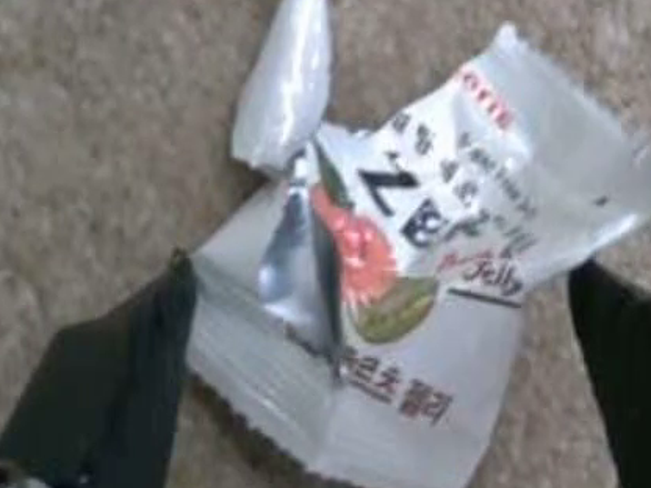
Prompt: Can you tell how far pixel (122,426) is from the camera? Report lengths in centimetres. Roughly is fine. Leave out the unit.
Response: 9

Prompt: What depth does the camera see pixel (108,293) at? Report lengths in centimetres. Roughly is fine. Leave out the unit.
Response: 14

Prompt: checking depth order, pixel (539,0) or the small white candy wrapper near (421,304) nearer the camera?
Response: small white candy wrapper near (421,304)

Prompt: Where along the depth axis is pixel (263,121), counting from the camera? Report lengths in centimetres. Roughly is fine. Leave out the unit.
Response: 15

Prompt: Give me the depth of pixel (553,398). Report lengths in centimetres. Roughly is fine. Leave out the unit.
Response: 17

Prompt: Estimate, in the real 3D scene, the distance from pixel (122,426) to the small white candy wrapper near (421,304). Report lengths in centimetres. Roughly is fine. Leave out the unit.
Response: 7

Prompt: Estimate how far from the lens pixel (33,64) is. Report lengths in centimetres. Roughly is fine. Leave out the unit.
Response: 15

